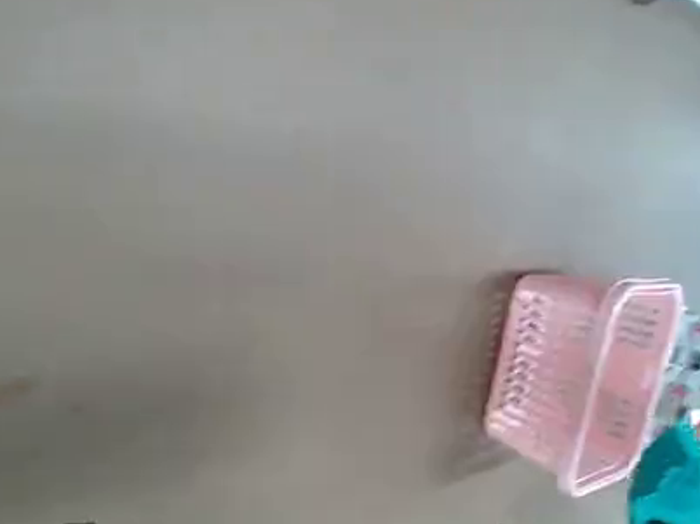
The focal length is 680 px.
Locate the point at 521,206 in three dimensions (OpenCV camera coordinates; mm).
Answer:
(215, -69, 862)

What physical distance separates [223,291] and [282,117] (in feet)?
0.52

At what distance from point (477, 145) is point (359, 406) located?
32.2cm

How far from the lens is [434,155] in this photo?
2.405ft

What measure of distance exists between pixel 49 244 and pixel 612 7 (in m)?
0.76

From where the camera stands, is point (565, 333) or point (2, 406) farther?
point (565, 333)

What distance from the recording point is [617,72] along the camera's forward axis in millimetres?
943

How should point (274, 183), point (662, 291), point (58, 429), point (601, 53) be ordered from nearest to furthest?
1. point (58, 429)
2. point (274, 183)
3. point (662, 291)
4. point (601, 53)

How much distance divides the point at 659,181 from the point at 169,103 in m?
0.86

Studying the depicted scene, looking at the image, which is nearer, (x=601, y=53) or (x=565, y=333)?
(x=565, y=333)

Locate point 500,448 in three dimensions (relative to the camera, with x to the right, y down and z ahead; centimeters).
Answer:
(21.8, 27.0, 96.3)

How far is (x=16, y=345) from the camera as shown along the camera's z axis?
1.563 ft

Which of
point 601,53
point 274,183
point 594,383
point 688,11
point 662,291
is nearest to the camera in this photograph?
point 274,183

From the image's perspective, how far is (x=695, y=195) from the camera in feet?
3.99

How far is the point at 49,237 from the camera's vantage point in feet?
1.57

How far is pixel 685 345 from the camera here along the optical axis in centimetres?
121.9

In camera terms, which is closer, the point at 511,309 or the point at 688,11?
the point at 511,309

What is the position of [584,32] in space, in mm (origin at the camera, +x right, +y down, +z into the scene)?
(291, -285, 870)

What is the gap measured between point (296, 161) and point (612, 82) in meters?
0.54

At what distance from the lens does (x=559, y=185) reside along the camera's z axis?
0.91 m

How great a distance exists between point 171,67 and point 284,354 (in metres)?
0.28

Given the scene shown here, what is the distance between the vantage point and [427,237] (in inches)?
29.69

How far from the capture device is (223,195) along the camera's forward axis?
56.8 cm
